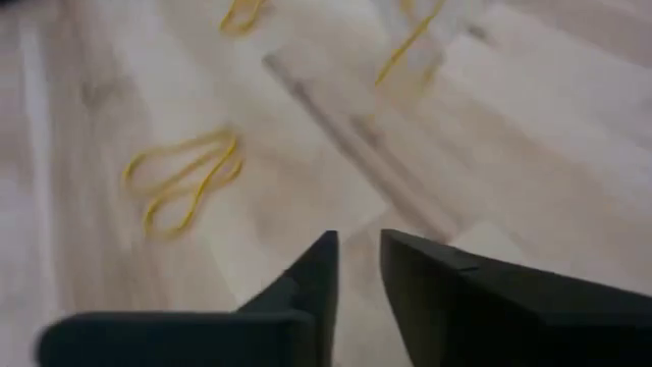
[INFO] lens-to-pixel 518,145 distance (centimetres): 18
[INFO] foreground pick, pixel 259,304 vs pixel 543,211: pixel 259,304
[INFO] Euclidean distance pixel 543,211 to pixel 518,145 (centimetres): 4
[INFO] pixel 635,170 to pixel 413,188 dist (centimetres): 11
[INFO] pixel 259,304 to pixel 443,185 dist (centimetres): 14
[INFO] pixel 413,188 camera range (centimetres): 18
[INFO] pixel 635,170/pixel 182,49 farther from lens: pixel 182,49
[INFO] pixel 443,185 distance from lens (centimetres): 17
